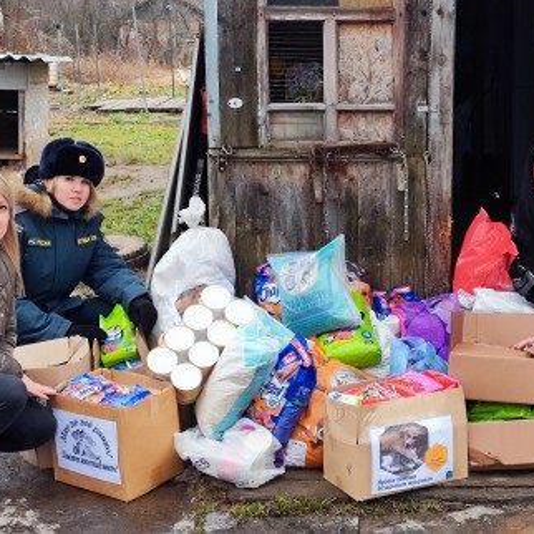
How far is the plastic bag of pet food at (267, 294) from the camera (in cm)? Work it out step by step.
Endpoints: (266, 261), (272, 315)
Actual span ≈ 28.9 cm
Span in pixels = sqrt((272 - 266)^2 + (315 - 261)^2) = 54 px
Focal length ≈ 970 px
Depth = focal length * actual span / span in pixels = 970 * 28.9 / 54 = 519.1 cm
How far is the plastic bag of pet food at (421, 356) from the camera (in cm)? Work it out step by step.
Endpoints: (388, 366), (447, 364)
Actual span ≈ 28.4 cm
Span in pixels = sqrt((447 - 388)^2 + (366 - 364)^2) = 59 px
Depth = focal length * actual span / span in pixels = 970 * 28.4 / 59 = 466.9 cm
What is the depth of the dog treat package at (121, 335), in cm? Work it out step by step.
Endpoints: (114, 305), (122, 363)
Actual span ≈ 26.8 cm
Span in pixels = sqrt((122 - 114)^2 + (363 - 305)^2) = 59 px
Depth = focal length * actual span / span in pixels = 970 * 26.8 / 59 = 440.6 cm
